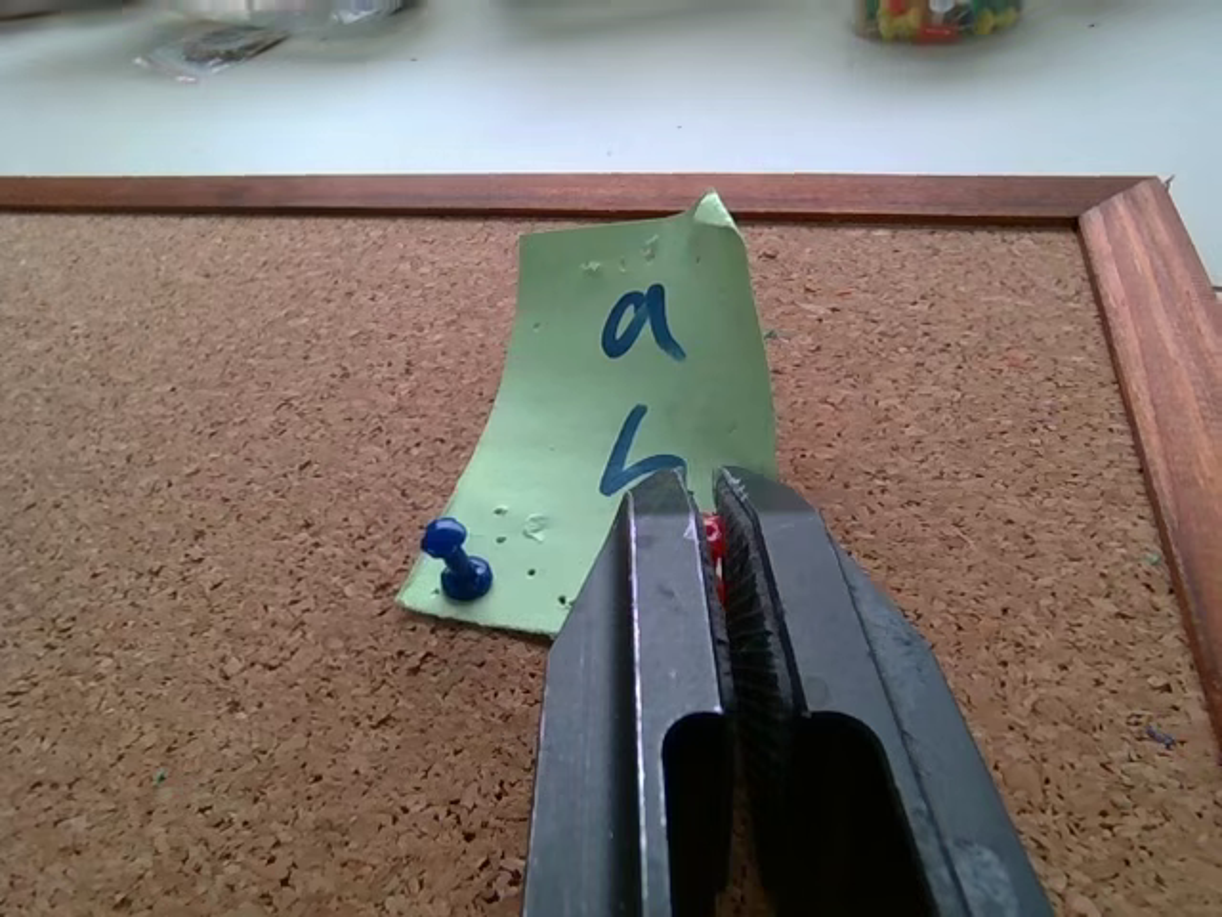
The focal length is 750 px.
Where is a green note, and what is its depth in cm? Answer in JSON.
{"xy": [634, 363], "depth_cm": 12.7}
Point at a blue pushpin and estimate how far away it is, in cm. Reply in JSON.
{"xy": [468, 574], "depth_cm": 10.7}
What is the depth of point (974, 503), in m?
0.109
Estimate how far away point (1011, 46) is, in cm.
25.8
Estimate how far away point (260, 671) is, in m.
0.105
